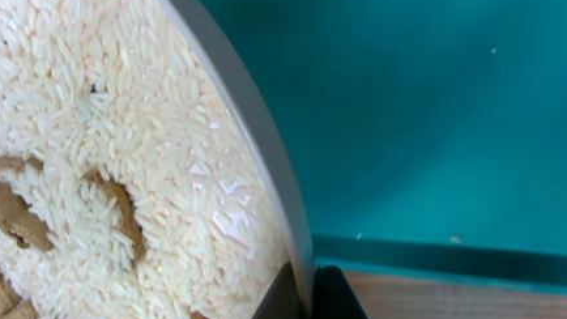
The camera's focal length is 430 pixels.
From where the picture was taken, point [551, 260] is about 9.1 in away.
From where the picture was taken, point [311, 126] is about 10.8 in away.
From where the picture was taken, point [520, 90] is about 8.2 in away.
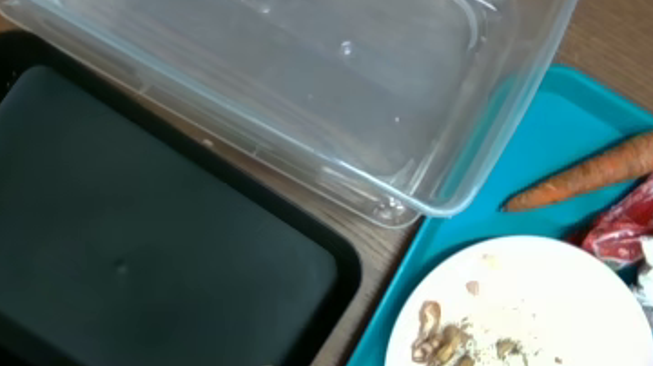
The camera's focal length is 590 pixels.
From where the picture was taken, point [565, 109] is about 16.7 in away.
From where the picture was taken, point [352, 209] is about 15.8 in away.
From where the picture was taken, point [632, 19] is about 17.4 in away.
